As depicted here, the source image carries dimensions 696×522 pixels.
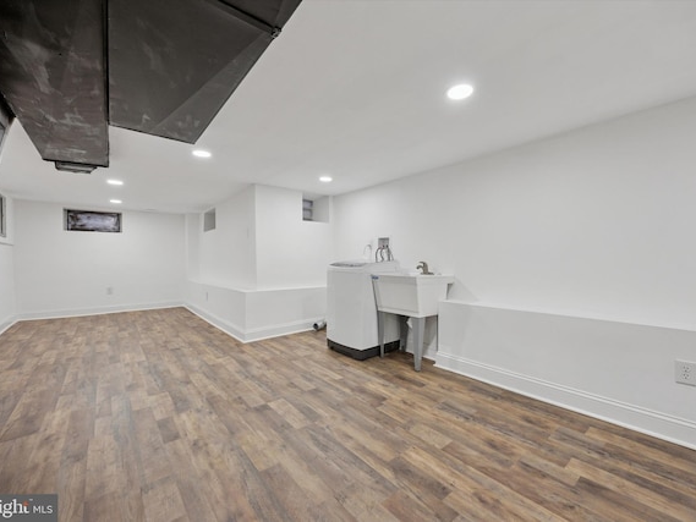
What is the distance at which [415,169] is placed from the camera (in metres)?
3.30

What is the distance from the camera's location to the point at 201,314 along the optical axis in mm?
5648

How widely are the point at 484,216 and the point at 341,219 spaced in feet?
7.60

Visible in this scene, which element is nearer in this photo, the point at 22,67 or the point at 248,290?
the point at 22,67

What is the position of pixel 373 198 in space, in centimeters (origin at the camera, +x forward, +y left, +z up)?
(409, -38, 87)

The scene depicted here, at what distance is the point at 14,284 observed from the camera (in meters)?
5.29

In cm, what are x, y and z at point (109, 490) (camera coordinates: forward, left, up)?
(146, 112, -109)

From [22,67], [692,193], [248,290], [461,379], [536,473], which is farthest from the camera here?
[248,290]

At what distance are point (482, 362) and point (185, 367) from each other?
290 cm

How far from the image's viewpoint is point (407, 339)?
3466mm

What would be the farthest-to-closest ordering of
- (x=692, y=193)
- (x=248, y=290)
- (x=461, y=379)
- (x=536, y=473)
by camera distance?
(x=248, y=290) → (x=461, y=379) → (x=692, y=193) → (x=536, y=473)

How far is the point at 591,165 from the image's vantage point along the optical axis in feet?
7.04

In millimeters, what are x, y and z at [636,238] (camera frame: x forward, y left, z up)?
(1935, -2027, 155)

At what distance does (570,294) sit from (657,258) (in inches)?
22.5

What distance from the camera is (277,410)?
218cm

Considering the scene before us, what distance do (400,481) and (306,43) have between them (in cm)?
215

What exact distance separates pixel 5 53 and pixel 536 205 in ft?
10.4

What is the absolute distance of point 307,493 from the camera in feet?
4.59

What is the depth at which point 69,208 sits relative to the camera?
582cm

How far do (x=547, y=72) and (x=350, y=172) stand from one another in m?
2.21

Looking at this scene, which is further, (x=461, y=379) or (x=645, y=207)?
(x=461, y=379)

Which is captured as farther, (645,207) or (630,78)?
(645,207)

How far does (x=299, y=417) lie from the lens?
2.07 meters
